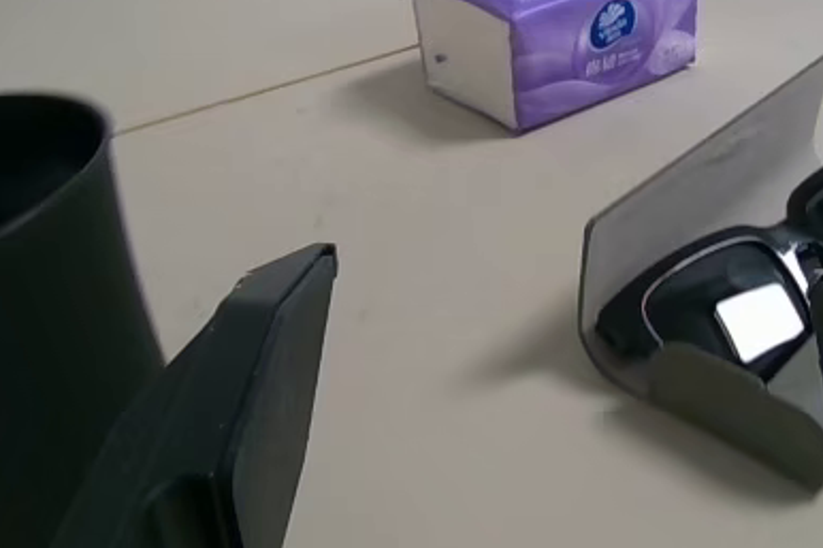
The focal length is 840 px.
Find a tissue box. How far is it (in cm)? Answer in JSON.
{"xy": [551, 43], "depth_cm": 39.6}
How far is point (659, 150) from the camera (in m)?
0.391
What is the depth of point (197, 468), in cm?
7.9
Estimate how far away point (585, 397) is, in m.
0.267
